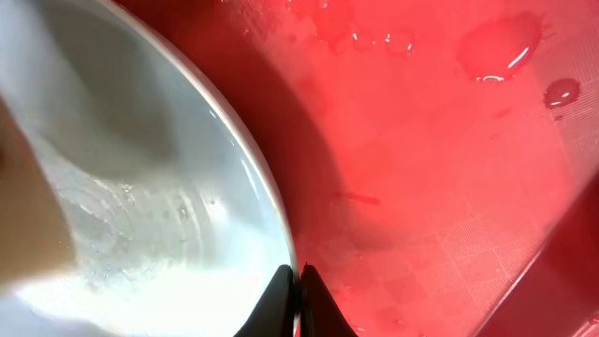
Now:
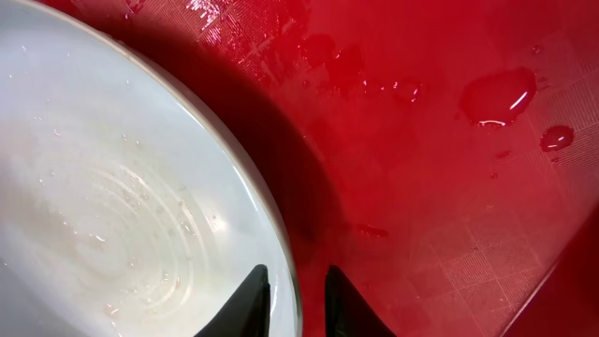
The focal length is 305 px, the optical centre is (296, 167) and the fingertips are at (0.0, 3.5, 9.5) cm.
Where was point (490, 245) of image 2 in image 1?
[488, 212]
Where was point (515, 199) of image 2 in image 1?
[515, 162]
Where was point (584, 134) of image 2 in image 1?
[592, 87]
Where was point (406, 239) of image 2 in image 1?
[400, 207]
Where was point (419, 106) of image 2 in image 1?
[414, 60]
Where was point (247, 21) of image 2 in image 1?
out of view
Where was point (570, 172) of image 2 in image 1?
[575, 130]
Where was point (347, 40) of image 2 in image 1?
out of view
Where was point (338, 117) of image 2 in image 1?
[327, 75]
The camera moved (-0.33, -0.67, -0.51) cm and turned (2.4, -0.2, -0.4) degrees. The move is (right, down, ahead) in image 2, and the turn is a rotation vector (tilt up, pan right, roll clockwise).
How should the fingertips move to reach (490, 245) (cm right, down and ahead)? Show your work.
Match in image 1: (488, 212)
Lens distortion: small
Corrected for the turn = (488, 212) rotated by (-2.4, 0.2, 0.4) degrees = (491, 227)
Parallax in y = 227 − 245 = -18 px
Pixels from centre = 227 − 167 = 60 px
Depth = (focal length × move down − pixels from centre × move ahead) / parallax = (305 × (-0.67) − 60 × (-0.51)) / (-18) = (-204.35 − (-30.6)) / (-18) = -173.75 / (-18) = 9.7 cm
Right of the camera = (x − centre x) × depth / focal length = (490 − 296) × 9.7 / 305 = 6.2 cm
Down from the camera = (y − centre y) × depth / focal length = (245 − 167) × 9.7 / 305 = 2.5 cm
From the fingertips = (right, down, depth) − fingertips = (6.2, 2.5, 9.7) − (0.0, 3.5, 9.5) = (6.2, -1.0, 0.2) cm
Is that point where the fingertips would close? no
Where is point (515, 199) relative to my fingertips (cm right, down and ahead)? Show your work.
Match in image 1: (515, 162)
Lens distortion: small
Corrected for the turn = (515, 162) rotated by (-2.4, 0.2, 0.4) degrees = (517, 176)
Parallax in y = 176 − 199 = -23 px
Pixels from centre = 176 − 167 = 9 px
Depth = (focal length × move down − pixels from centre × move ahead) / parallax = (305 × (-0.67) − 9 × (-0.51)) / (-23) = (-204.35 − (-4.59)) / (-23) = -199.76 / (-23) = 8.7 cm
Right of the camera = (x − centre x) × depth / focal length = (515 − 296) × 8.7 / 305 = 6.2 cm
Down from the camera = (y − centre y) × depth / focal length = (199 − 167) × 8.7 / 305 = 0.9 cm
From the fingertips = (right, down, depth) − fingertips = (6.2, 0.9, 8.7) − (0.0, 3.5, 9.5) = (6.2, -2.6, -0.8) cm
Is that point where the fingertips would close? no
